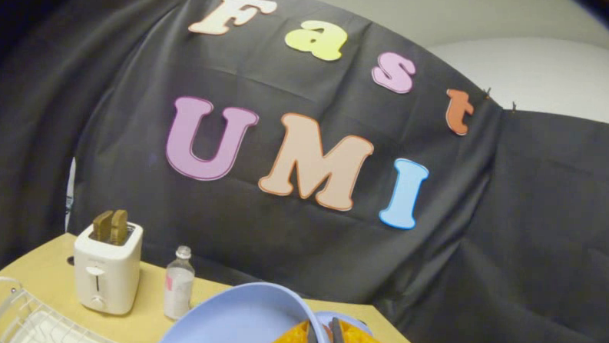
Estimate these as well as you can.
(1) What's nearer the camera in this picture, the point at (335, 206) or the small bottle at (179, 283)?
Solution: small bottle at (179, 283)
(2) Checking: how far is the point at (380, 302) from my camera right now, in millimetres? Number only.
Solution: 867
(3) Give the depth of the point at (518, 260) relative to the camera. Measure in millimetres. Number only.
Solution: 730
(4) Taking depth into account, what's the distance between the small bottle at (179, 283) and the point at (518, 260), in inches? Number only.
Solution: 48.9
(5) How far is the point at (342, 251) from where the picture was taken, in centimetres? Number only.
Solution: 86.7
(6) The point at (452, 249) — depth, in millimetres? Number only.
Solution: 1003
